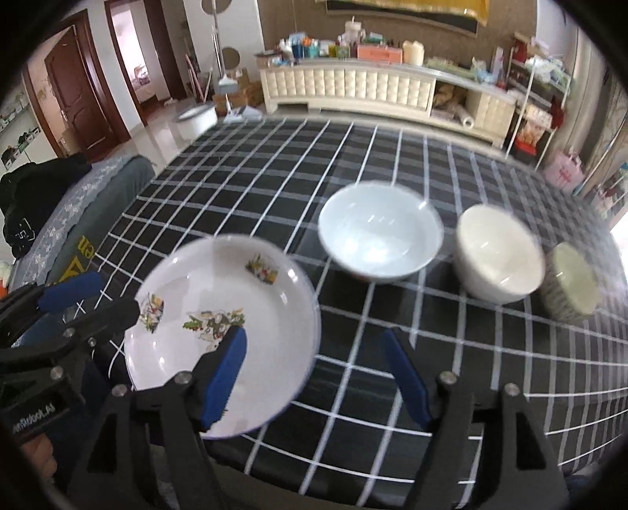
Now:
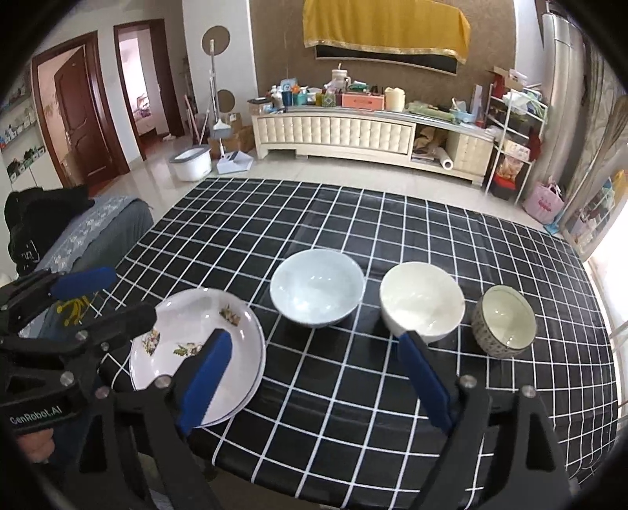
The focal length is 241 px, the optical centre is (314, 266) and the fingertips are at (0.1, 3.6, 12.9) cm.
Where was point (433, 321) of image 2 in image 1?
[505, 277]
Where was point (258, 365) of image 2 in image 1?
[314, 340]
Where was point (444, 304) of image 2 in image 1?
[516, 258]
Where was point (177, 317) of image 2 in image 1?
[187, 278]
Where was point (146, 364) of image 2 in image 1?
[146, 347]
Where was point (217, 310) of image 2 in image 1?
[242, 264]
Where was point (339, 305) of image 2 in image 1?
[410, 255]
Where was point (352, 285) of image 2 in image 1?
[420, 230]
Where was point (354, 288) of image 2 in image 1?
[424, 234]
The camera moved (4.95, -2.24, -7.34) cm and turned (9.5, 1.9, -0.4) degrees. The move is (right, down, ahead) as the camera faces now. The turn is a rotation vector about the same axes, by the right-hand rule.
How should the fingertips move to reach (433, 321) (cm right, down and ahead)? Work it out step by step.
Same point in image 1: (505, 277)
Lens distortion: too large to triangulate
Estimated depth: about 28.4 cm
Right of the camera: about 15.6 cm
Down from the camera: about 7.2 cm
From the fingertips = (right, down, depth) - fingertips = (15.6, 7.2, 28.4) - (0.1, 3.6, 12.9) = (15.5, 3.6, 15.5) cm
Between the fingers? no
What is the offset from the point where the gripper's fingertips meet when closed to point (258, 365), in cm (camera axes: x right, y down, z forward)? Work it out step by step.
Same point in image 1: (314, 340)
Lens distortion: too large to triangulate
Estimated depth: about 22.1 cm
Right of the camera: about -5.6 cm
Down from the camera: about 9.9 cm
From the fingertips = (right, down, depth) - fingertips = (-5.6, 9.9, 22.1) - (0.1, 3.6, 12.9) = (-5.7, 6.3, 9.2) cm
Between the fingers? no
